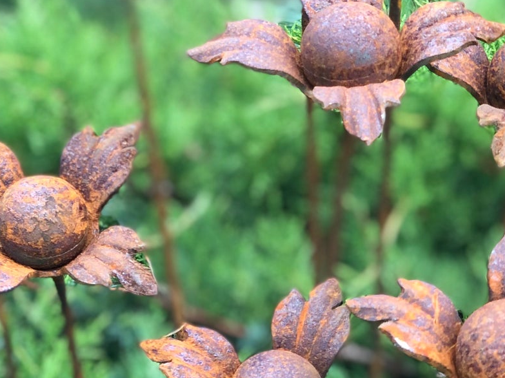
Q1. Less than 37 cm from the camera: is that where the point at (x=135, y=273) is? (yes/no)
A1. no

